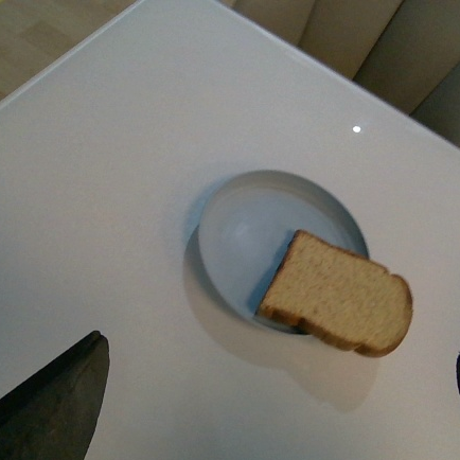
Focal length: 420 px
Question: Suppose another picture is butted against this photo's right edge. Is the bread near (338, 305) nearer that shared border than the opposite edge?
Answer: Yes

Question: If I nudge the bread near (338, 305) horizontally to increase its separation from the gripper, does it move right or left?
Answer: Right

